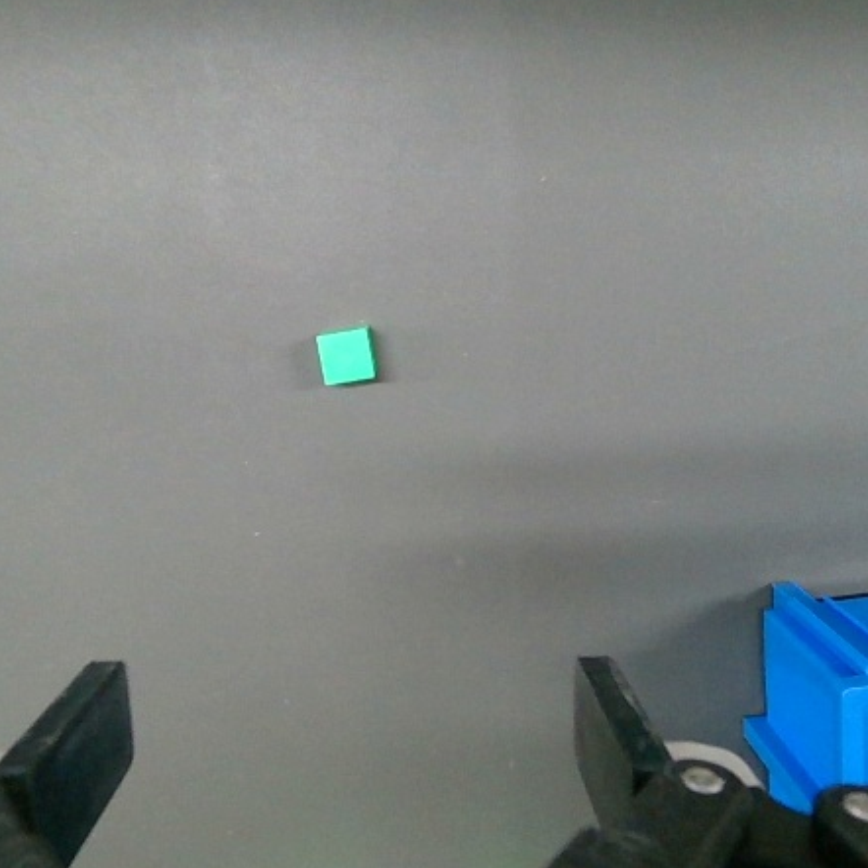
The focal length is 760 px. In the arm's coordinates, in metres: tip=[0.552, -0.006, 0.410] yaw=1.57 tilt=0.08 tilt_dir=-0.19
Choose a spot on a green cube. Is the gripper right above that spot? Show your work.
Green cube: pixel (346, 354)
Spot straight below the gripper: (397, 415)
Gap right in the image ≈ -0.035 m
Gap up in the image ≈ 0.049 m
Image right, in the arm's axes = (cos(yaw), sin(yaw)) = (cos(1.57), sin(1.57)) = (0.001, 1.000)
Image up, in the arm's axes = (-sin(yaw), cos(yaw)) = (-1.000, 0.001)
Move = gap right * image right + gap up * image up = -0.035 * (0.001, 1.000) + 0.049 * (-1.000, 0.001) = (-0.049, -0.035) m
Target = tip + move = (0.552, -0.006) + (-0.049, -0.035) = (0.503, -0.041) m
Distance to move = sqrt((-0.049)^2 + (-0.035)^2) = 0.060 m
Lined up (within 0.02 m)? 0.060 >= 0.02, so no
